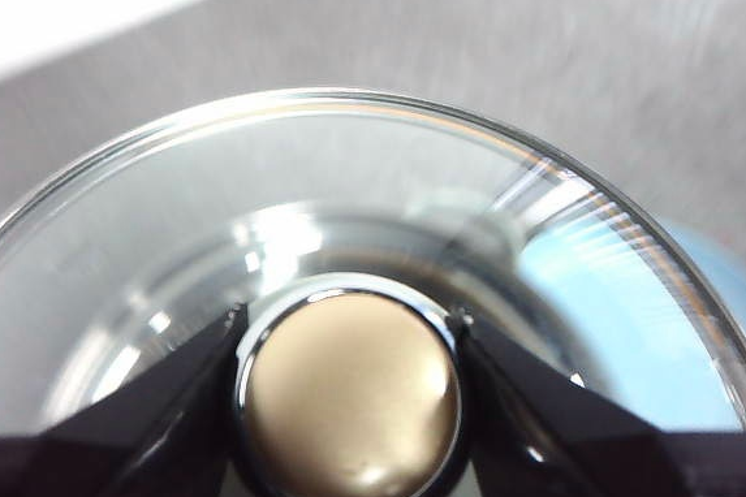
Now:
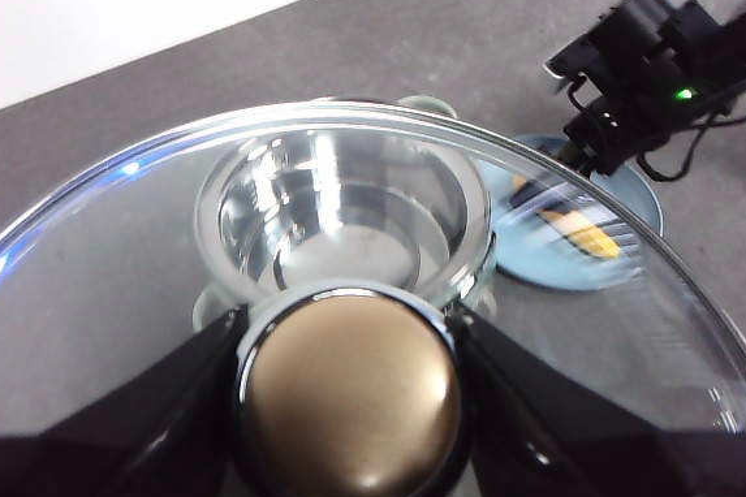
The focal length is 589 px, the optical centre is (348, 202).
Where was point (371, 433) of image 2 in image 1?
moved
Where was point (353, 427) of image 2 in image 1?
moved
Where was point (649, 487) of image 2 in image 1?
on the gripper
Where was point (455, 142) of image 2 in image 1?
moved
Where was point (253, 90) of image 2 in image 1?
hidden
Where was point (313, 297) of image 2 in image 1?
moved
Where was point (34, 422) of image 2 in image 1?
out of view
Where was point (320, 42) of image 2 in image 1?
[253, 57]
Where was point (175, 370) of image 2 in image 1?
on the gripper
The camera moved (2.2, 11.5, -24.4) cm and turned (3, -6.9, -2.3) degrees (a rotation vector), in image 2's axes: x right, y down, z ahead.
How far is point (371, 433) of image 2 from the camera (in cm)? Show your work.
In image 1: it moved, so can't triangulate
Depth: about 9.5 cm
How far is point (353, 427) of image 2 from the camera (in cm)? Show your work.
In image 1: it moved, so can't triangulate
Depth: about 9.5 cm
